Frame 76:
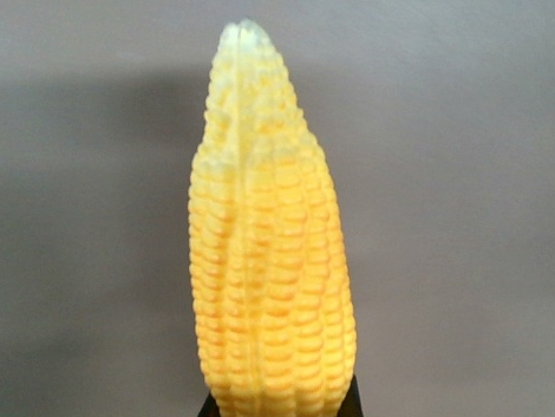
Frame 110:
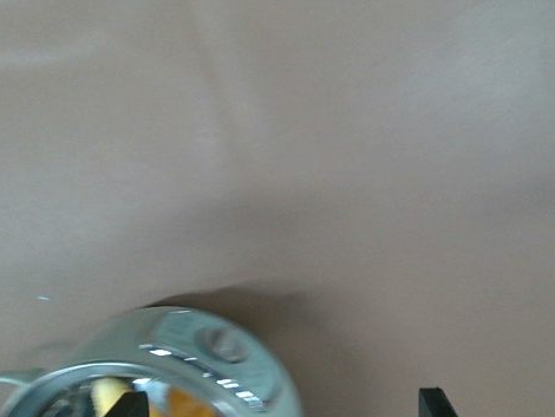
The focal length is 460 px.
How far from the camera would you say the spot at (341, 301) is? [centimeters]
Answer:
Looks like 43.7 centimetres.
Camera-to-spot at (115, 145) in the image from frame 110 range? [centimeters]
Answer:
I'd say 45.5 centimetres.
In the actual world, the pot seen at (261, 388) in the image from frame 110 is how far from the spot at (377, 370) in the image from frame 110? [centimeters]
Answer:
The distance is about 13.0 centimetres.
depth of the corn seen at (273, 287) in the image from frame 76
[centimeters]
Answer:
Close to 11.5 centimetres.
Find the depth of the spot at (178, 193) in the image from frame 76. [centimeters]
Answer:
I'd estimate 23.1 centimetres.
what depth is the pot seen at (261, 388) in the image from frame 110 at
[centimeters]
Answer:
It's about 37.5 centimetres away.
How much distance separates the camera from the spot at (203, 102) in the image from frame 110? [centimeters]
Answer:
I'd say 43.4 centimetres.
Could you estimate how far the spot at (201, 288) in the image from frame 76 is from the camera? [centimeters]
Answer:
Looks like 12.3 centimetres.
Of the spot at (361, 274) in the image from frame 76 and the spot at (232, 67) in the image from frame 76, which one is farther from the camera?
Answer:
The more distant is the spot at (361, 274) in the image from frame 76.
